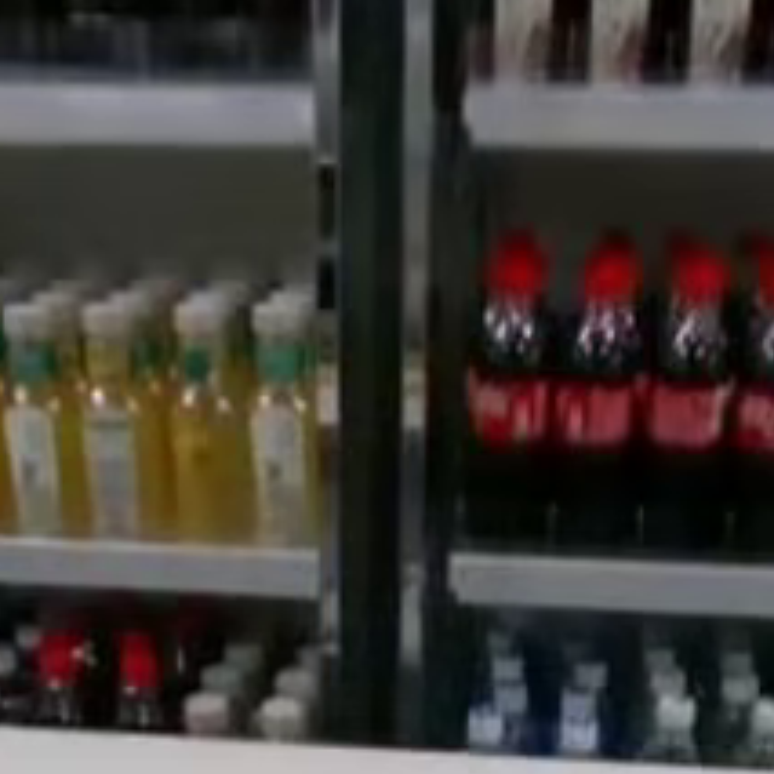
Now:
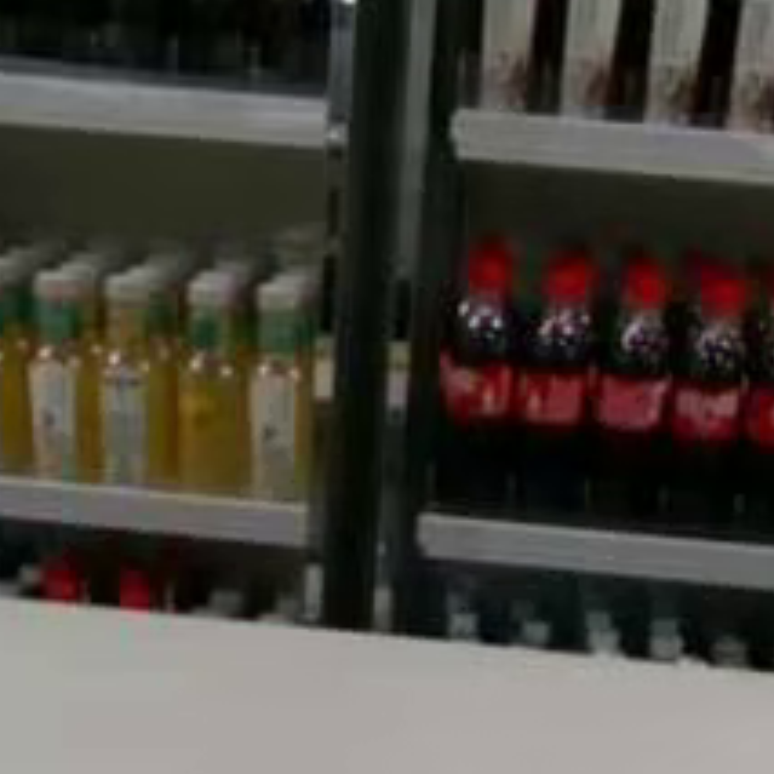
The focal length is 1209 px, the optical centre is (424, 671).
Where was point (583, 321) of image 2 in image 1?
[627, 323]
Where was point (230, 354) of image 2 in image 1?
[226, 385]
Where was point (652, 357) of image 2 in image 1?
[710, 360]
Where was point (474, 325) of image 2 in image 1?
[502, 335]
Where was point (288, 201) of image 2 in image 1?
[284, 208]
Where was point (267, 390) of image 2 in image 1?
[269, 423]
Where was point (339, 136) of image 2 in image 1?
[329, 132]
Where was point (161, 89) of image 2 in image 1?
[129, 88]
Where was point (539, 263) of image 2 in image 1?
[574, 259]
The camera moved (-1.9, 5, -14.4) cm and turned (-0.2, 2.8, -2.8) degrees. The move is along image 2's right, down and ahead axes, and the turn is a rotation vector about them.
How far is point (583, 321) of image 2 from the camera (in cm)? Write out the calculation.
In image 1: (627, 323)
Lens distortion: small
Without the rotation = (627, 323) rotated by (0.2, -2.8, 2.8) degrees = (584, 330)
Shift in y = 330 − 321 = 9 px, too small to triangulate
Depth by eye ≈ 110.8 cm
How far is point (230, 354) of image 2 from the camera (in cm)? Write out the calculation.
In image 1: (226, 385)
Lens distortion: small
Without the rotation = (226, 385) rotated by (0.2, -2.8, 2.8) degrees = (179, 367)
Shift in x = 179 − 230 = -51 px
Pixels from centre = 179 − 424 = -245 px
Depth = (focal length × move right − pixels from centre × move ahead) ÷ shift = (1209 × (-1.9) − (-245) × (-14.4)) ÷ (-51) = (-2297.1 − 3528) ÷ (-51) = -5825.1 ÷ (-51) = 114.2 cm
